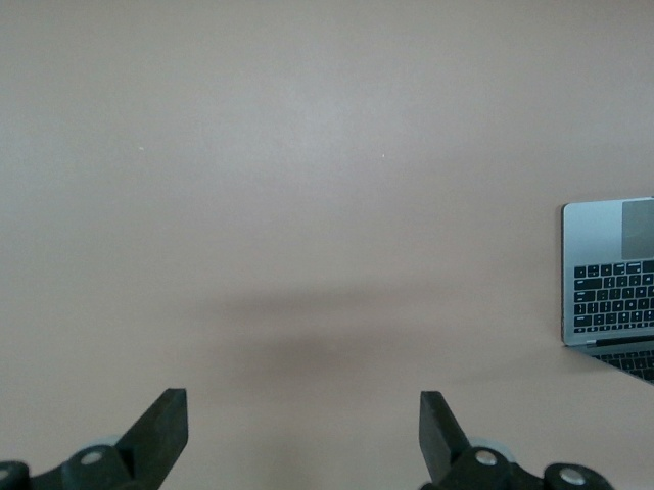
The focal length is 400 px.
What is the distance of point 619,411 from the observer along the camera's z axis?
0.60 metres

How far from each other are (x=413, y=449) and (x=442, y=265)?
0.935ft

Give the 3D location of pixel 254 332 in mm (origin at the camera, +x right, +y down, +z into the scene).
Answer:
(-108, 119, 569)

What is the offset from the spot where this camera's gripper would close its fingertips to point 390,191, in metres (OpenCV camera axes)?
(0.094, -0.143, 0.385)

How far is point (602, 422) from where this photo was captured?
0.60 metres

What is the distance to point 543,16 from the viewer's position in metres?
0.53

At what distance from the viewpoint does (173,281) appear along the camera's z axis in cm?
55.6

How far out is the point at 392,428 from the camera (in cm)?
59.2

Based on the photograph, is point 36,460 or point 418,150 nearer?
point 418,150

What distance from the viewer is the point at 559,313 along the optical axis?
0.58 m

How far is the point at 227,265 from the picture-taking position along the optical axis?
0.56 metres

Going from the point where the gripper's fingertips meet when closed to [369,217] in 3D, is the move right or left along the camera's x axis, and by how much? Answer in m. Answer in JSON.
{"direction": "right", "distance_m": 0.065}

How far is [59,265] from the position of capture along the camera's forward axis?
0.55 metres

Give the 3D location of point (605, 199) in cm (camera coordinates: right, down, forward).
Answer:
(39.2, -7.1, 55.9)

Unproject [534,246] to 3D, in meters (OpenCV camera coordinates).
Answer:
(0.293, -0.004, 0.564)

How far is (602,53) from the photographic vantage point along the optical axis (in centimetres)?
53.3

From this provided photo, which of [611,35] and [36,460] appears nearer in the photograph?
[611,35]

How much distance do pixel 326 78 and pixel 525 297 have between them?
0.42 metres

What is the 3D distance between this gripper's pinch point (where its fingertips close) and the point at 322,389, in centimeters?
44.2

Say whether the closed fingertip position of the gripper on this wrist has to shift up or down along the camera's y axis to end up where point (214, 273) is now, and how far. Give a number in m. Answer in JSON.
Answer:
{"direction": "up", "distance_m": 0.029}

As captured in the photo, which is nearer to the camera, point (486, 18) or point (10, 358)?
point (486, 18)

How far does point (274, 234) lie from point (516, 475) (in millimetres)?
475

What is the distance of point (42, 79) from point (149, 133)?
153 millimetres

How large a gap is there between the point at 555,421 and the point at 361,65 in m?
0.59

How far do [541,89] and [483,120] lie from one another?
89mm
